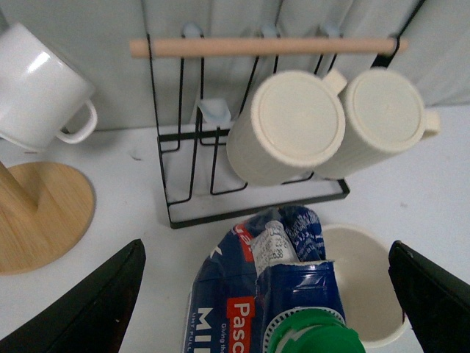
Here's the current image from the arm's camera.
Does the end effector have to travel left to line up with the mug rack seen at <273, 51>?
no
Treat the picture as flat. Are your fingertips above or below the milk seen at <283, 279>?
above
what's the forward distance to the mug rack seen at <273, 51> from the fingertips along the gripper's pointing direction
183 mm
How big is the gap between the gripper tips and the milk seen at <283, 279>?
14 mm
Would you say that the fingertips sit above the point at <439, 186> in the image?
no
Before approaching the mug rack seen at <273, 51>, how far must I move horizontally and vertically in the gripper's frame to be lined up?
23 mm right, then 42 mm up
